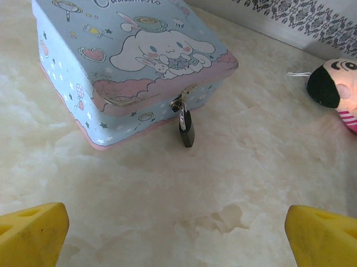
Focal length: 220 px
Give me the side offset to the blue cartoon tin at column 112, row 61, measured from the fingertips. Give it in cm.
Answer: To be in line with the blue cartoon tin at column 112, row 61, the fingertips should slide 5.0 centimeters to the left.
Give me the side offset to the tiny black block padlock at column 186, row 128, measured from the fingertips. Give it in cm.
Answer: To be in line with the tiny black block padlock at column 186, row 128, the fingertips should slide 1.0 centimeters to the right.
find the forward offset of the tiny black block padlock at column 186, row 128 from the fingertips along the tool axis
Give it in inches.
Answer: The approach depth from the fingertips to the tiny black block padlock at column 186, row 128 is about 5.5 inches.
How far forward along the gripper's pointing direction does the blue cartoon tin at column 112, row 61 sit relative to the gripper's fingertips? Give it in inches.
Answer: Depth-wise, along the approach, the blue cartoon tin at column 112, row 61 lies in front of the fingers by 4.2 inches.
